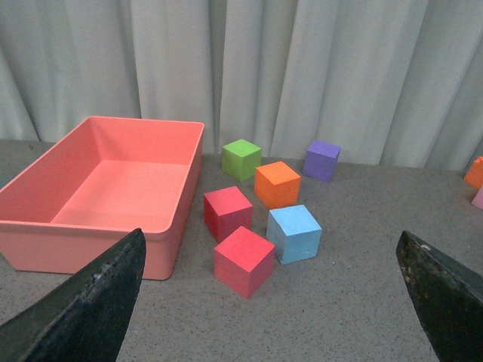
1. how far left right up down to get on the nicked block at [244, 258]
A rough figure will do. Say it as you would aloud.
left: one centimetre, then down: twenty centimetres
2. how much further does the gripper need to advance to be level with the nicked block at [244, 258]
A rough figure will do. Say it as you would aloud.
twenty centimetres
